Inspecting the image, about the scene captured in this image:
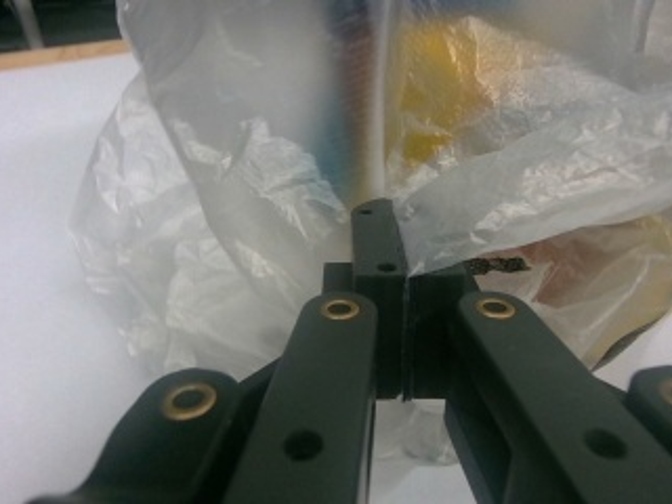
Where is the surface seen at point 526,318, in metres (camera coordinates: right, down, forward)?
(0.032, 0.011, 0.074)

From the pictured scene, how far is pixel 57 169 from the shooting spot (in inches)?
9.75

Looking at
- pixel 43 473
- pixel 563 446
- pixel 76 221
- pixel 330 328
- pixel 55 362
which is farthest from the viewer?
pixel 76 221

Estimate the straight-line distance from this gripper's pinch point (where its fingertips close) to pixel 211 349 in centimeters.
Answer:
10.3

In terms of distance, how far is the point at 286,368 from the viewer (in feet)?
0.213

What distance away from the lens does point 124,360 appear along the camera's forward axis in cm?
18.2

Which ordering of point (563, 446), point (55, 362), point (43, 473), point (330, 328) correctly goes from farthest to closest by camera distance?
point (55, 362) → point (43, 473) → point (330, 328) → point (563, 446)

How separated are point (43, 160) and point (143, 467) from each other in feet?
0.824

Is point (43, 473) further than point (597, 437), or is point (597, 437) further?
point (43, 473)

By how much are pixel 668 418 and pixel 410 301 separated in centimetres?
4.4

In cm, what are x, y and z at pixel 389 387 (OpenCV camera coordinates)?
(1.1, 2.7, 8.9)

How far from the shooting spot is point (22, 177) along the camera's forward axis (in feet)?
0.787

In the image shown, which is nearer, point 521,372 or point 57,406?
point 521,372

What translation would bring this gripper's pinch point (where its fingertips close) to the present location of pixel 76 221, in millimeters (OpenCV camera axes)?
(-136, -16, 108)

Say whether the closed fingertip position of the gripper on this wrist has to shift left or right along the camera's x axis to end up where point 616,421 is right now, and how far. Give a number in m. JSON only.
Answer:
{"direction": "right", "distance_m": 0.017}

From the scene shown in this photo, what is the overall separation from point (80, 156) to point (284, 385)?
0.247 m

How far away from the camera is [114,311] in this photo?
0.636 feet

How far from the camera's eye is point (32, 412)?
0.163 meters

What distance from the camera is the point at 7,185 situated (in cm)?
23.4

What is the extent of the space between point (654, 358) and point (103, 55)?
1.298ft

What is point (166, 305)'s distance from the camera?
7.48 inches

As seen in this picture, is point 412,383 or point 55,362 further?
point 55,362

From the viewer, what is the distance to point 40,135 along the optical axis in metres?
0.264

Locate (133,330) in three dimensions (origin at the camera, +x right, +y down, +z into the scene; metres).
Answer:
(-0.081, 0.032, 0.187)

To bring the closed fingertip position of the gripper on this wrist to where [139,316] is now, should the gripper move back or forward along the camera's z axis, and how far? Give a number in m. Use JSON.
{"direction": "forward", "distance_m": 0.080}

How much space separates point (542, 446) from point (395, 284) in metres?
0.040

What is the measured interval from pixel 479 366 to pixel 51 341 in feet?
0.576
